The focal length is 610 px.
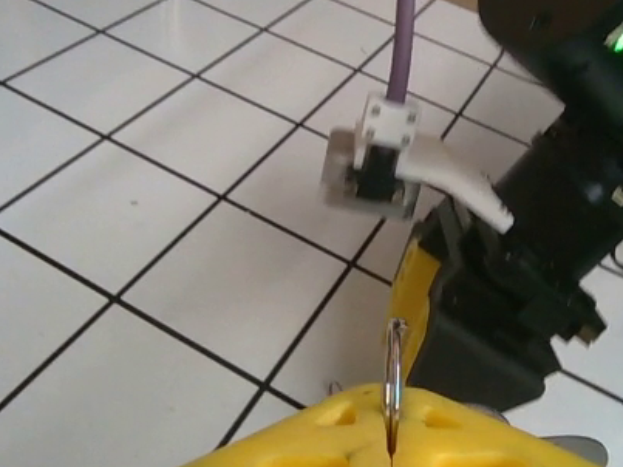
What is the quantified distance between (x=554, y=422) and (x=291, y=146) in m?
0.262

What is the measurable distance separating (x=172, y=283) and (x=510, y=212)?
0.686 ft

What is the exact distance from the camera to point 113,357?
33.5 centimetres

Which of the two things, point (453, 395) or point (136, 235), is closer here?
point (453, 395)

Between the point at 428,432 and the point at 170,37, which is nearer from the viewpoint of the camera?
the point at 428,432

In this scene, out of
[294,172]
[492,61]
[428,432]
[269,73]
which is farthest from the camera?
[492,61]

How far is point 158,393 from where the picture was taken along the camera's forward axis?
32.4 centimetres

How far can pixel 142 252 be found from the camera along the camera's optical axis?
0.382 metres

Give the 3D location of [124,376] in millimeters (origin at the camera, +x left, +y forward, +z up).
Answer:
(95, 329, -73)

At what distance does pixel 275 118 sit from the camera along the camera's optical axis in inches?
19.00

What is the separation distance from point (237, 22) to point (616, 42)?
0.456m

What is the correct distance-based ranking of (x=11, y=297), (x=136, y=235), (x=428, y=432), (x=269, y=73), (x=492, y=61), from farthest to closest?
1. (x=492, y=61)
2. (x=269, y=73)
3. (x=136, y=235)
4. (x=11, y=297)
5. (x=428, y=432)

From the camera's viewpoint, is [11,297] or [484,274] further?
[11,297]

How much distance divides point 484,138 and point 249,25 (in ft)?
0.801

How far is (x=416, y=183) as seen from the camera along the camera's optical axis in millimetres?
239

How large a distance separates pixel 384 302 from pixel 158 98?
0.245m

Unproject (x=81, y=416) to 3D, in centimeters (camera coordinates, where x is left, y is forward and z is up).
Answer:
(11.0, 31.3, -8.8)

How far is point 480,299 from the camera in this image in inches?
9.31

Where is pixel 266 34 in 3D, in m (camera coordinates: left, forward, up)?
(0.041, 0.564, 0.184)

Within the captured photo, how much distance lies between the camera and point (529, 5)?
0.596 ft

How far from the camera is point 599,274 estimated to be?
0.407 meters

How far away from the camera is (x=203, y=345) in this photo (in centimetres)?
34.5

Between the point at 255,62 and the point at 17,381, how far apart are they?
0.318 metres
